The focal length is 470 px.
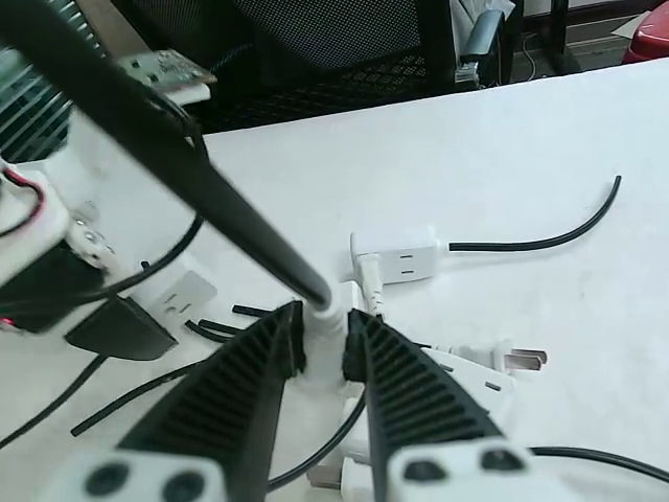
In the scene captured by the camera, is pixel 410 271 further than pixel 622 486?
Yes

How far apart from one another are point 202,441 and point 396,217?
0.261 metres

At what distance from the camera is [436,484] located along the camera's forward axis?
0.236ft

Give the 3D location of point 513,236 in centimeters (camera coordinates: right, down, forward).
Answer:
(11.2, -0.5, 28.9)

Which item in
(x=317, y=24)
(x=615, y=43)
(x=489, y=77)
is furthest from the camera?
(x=615, y=43)

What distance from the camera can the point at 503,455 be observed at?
0.077 meters

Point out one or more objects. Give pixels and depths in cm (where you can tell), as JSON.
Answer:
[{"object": "white plug", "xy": [325, 335]}, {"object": "loose two-prong plug", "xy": [502, 361], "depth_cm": 22.6}]

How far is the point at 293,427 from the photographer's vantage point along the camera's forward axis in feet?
0.790

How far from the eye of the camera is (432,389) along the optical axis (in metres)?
0.097

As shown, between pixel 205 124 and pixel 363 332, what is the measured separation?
636 mm

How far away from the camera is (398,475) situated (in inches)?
2.91

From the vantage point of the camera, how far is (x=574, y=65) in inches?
54.61

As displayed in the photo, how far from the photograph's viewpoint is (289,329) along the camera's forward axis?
12.1 centimetres

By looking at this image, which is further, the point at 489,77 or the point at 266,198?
the point at 489,77

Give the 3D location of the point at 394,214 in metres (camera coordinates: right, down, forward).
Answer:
(0.046, -0.021, 0.331)

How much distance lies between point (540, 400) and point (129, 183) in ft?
1.318

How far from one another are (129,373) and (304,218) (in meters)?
0.157

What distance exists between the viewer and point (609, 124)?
0.334 meters
